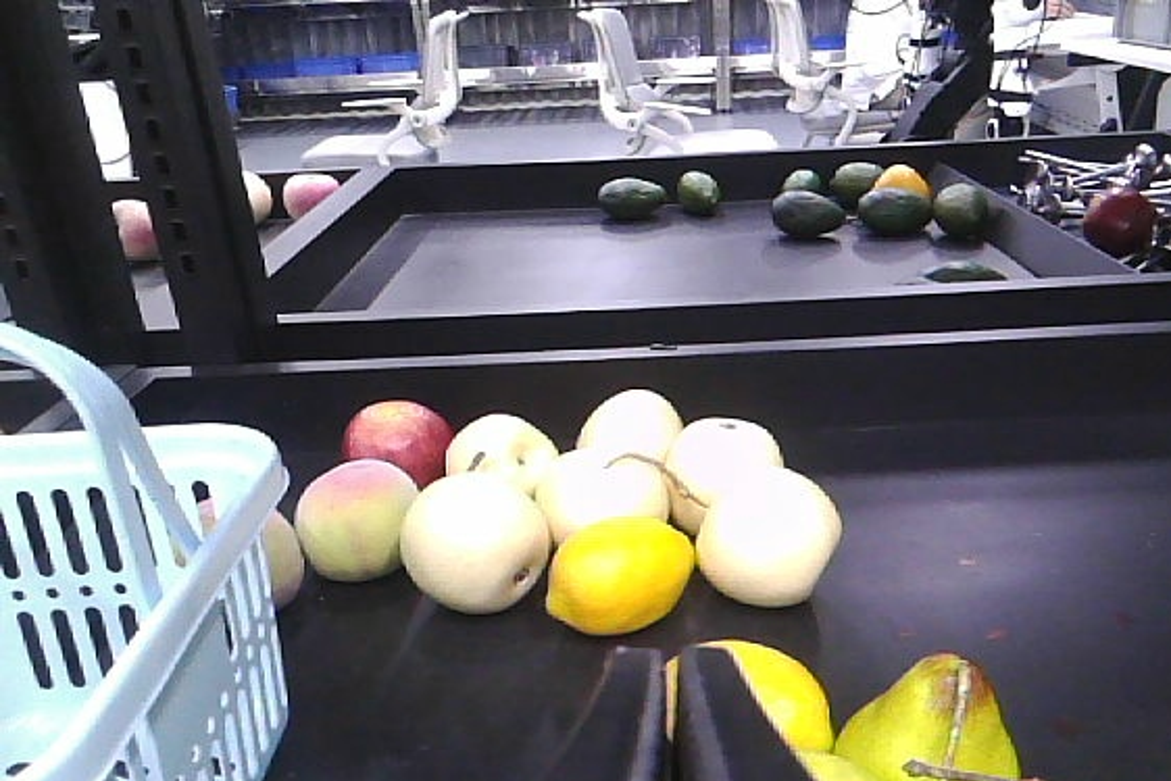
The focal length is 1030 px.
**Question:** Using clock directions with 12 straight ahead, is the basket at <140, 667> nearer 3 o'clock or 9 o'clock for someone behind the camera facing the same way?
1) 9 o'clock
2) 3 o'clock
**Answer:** 1)

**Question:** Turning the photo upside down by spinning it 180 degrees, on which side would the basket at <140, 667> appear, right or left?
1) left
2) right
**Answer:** 2)

